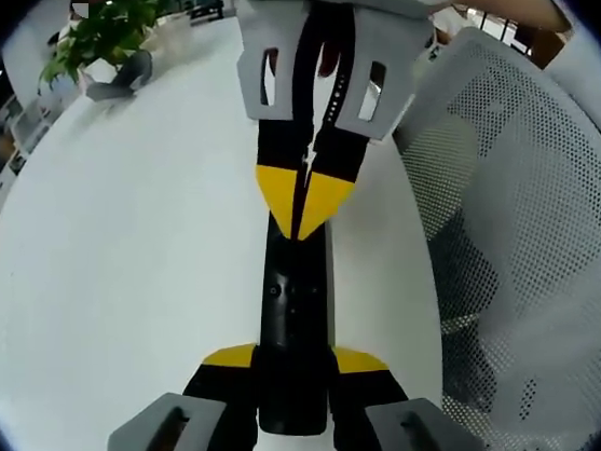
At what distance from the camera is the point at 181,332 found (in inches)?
4.99

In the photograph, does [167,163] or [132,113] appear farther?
[132,113]

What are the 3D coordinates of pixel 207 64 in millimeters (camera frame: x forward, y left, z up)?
(361, 192, 341)

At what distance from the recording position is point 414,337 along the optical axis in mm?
123

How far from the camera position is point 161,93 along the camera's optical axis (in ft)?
1.008

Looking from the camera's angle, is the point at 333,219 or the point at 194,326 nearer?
the point at 194,326

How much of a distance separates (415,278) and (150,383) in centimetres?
20.5

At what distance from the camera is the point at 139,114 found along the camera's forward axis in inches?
10.81

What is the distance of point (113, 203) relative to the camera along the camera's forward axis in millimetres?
183

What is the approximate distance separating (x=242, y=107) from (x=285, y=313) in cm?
24.3

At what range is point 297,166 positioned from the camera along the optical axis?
107 millimetres

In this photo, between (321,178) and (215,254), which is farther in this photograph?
(215,254)

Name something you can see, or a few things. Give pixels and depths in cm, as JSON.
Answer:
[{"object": "white table", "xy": [135, 279], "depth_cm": 14.4}]

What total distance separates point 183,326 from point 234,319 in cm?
3.8

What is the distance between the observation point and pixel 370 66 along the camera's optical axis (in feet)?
0.246

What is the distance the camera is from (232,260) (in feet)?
0.503

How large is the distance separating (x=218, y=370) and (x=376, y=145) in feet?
0.728

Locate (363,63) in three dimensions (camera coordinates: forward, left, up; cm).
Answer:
(7.5, -2.6, 6.8)
